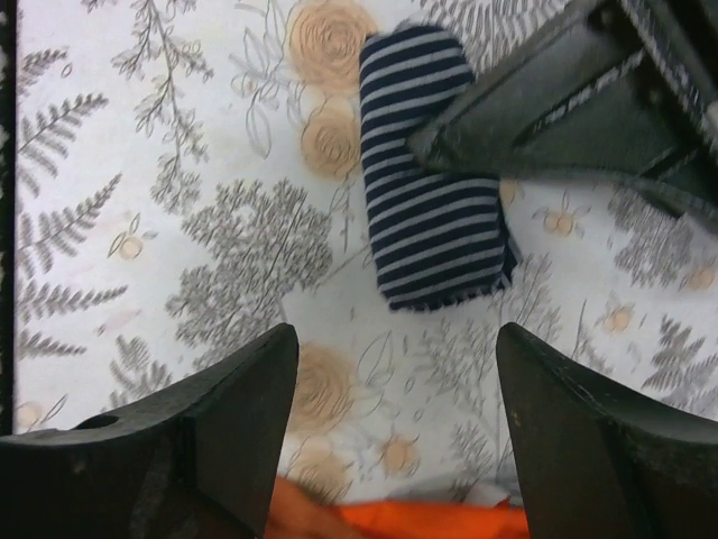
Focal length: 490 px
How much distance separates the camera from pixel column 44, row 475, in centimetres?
5.0
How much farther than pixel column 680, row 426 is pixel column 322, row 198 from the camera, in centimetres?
14.2
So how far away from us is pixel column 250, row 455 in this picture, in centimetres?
10.5
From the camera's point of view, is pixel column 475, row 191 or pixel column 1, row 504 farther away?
pixel column 475, row 191
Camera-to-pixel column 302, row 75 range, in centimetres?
20.3
